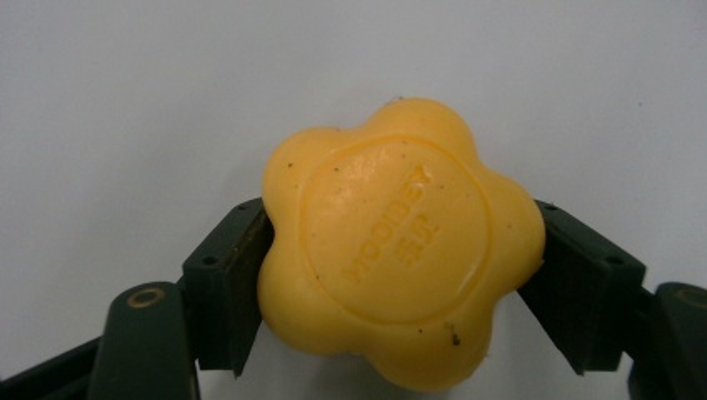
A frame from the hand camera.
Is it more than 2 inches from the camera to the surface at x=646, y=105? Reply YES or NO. YES
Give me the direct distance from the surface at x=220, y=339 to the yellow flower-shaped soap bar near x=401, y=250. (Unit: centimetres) About 3.7 centimetres
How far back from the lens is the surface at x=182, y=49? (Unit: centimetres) About 12.2 centimetres
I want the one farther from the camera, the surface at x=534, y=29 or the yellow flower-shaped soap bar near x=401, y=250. The surface at x=534, y=29
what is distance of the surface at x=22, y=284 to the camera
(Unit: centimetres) About 10.7 centimetres
